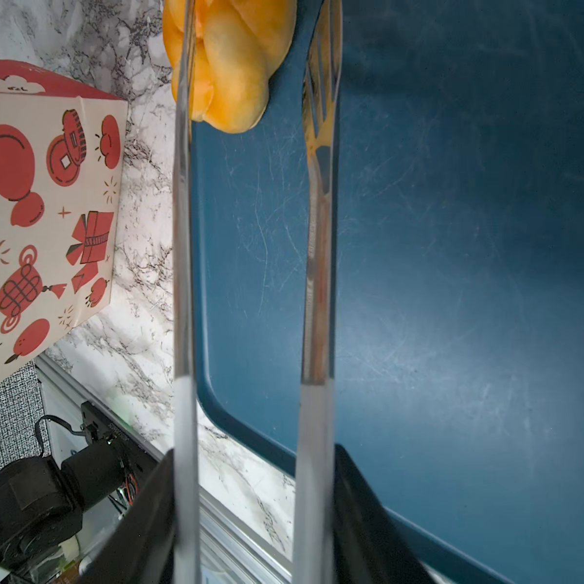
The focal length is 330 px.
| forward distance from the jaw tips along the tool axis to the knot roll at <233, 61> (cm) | 13.7 |
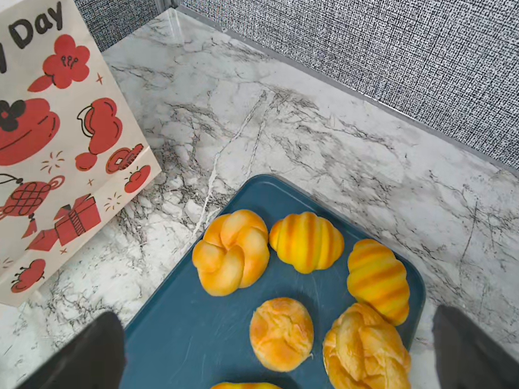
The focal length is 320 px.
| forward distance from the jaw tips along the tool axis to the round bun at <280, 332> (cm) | 15.5 |
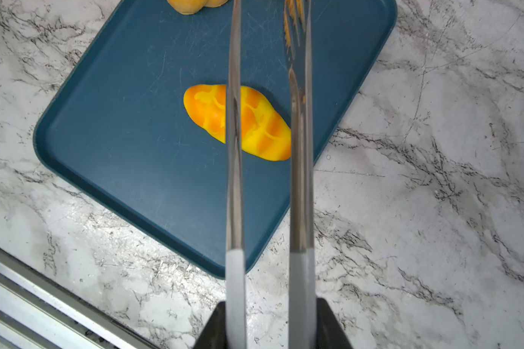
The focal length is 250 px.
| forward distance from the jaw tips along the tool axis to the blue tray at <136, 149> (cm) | 20.1 |
